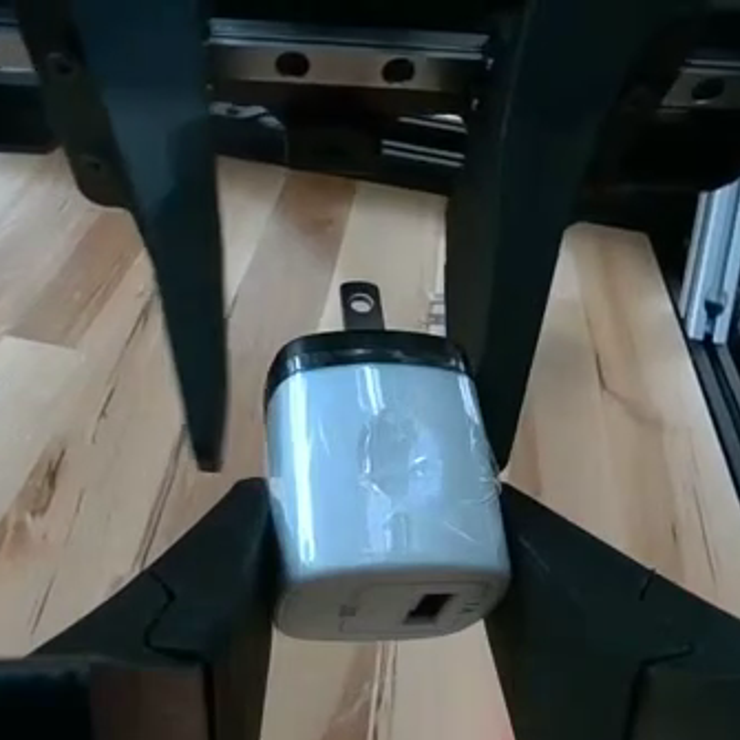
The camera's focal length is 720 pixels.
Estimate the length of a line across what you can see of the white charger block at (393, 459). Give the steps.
True size: about 2.8 cm
Endpoints: (268, 466), (491, 454)
Apparent size = sqrt((491 - 268)^2 + (466 - 454)^2) = 223 px
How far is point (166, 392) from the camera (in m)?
0.298
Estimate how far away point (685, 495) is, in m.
0.288
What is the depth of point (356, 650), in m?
0.224
